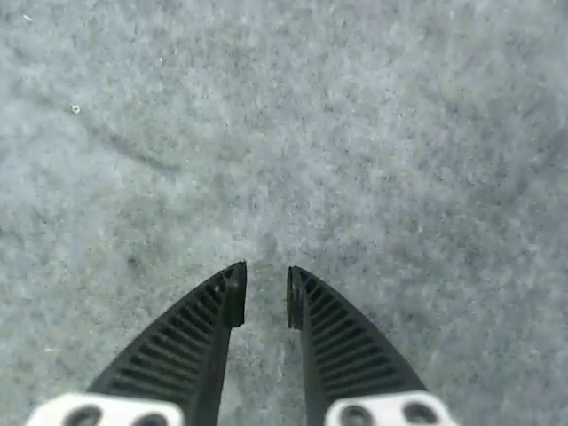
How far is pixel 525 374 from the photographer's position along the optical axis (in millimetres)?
142

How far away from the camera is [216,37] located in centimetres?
15.4

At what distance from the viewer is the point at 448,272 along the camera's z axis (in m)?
0.145

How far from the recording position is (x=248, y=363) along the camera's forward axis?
13.9 centimetres

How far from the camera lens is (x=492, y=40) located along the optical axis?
15.9 cm

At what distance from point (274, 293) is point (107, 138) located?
82 mm

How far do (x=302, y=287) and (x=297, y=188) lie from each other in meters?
0.044

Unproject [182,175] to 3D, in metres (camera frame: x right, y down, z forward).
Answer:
(-0.040, -0.014, 0.145)

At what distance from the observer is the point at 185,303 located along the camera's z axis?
0.346 ft

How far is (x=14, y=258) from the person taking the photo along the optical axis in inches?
5.42

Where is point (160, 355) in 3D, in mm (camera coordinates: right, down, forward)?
(-30, 32, 91)

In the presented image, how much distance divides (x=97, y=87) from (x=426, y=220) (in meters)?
0.131

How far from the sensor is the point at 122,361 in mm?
88

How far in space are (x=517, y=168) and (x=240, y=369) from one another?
0.126 metres

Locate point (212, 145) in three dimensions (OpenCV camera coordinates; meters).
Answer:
(-0.029, -0.025, 0.147)

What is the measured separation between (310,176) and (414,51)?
6.5cm

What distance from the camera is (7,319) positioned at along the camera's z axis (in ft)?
0.443

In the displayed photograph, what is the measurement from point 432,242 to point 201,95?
101 mm
